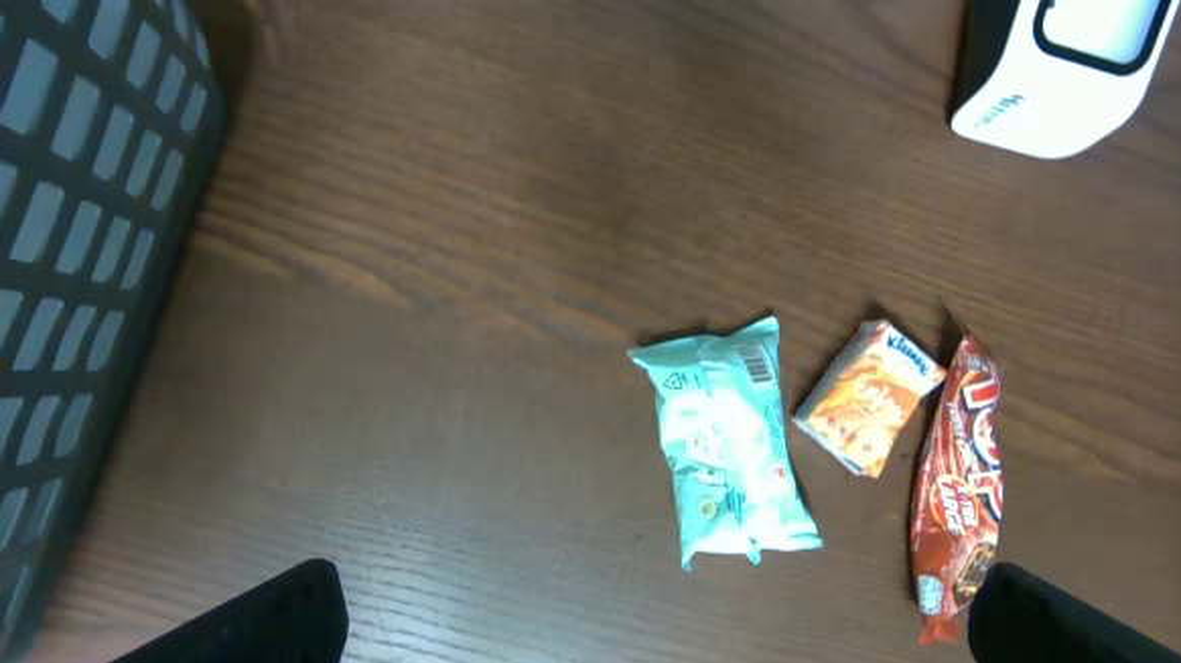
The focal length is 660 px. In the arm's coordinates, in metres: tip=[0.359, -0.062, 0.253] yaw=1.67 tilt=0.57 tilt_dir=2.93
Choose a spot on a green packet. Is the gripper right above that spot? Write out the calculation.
Green packet: pixel (715, 374)
Spot straight below the gripper: (554, 468)
Error right in the picture ≈ 0.078 m
Error up in the picture ≈ 0.051 m
Picture right, in the arm's axes = (cos(yaw), sin(yaw)) = (cos(1.67), sin(1.67)) = (-0.099, 0.995)
Picture up, in the arm's axes = (-sin(yaw), cos(yaw)) = (-0.995, -0.099)
Move = error right · picture right + error up · picture up = 0.078 · (-0.099, 0.995) + 0.051 · (-0.995, -0.099) = (-0.058, 0.073) m
Target = tip + move = (0.359, -0.062) + (-0.058, 0.073) = (0.301, 0.011) m
Length of the move = √((-0.058)² + 0.073²) = 0.093 m
Lined up (within 0.02 m)? 0.093 ≥ 0.02, so no
